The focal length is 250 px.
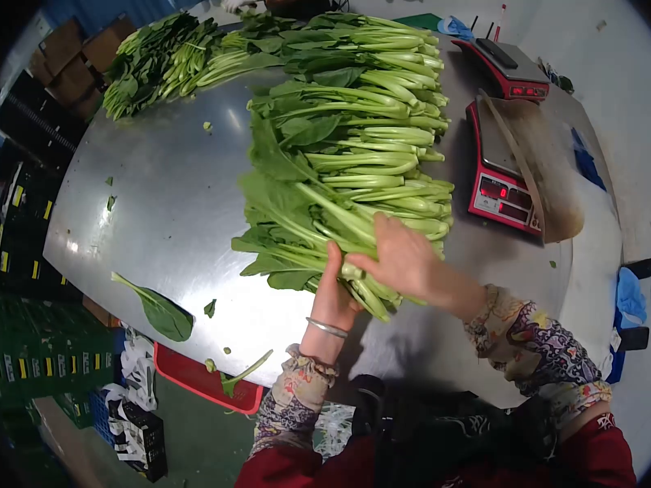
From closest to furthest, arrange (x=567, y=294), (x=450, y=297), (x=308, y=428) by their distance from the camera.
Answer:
(x=450, y=297)
(x=308, y=428)
(x=567, y=294)

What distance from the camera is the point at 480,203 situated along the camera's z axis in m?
0.45

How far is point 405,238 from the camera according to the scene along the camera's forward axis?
0.29 m

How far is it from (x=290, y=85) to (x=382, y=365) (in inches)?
21.57

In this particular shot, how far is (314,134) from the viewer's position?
1.126 ft

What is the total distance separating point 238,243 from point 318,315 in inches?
9.48

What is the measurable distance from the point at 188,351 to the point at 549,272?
2.953 feet

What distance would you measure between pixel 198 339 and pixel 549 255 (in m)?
0.87

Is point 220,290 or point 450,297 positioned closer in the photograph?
point 450,297

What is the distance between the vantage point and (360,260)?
32.0 centimetres

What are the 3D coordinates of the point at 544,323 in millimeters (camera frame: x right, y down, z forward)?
(234, 85, 179)

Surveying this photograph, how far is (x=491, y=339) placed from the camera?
0.20m

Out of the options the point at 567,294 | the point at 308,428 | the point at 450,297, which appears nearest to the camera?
the point at 450,297

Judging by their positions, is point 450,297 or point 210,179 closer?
point 450,297

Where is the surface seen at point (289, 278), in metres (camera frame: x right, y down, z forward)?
(-0.065, 0.063, 0.449)

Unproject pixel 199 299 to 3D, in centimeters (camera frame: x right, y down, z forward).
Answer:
(-27.4, 11.9, 48.4)

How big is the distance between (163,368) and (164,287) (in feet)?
2.48

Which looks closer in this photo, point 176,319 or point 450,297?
point 450,297

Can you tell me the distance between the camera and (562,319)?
0.36 metres

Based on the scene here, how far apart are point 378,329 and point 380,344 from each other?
0.03 metres

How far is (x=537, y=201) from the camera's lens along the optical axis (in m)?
0.32

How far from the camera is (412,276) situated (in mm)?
270

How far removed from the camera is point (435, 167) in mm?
539
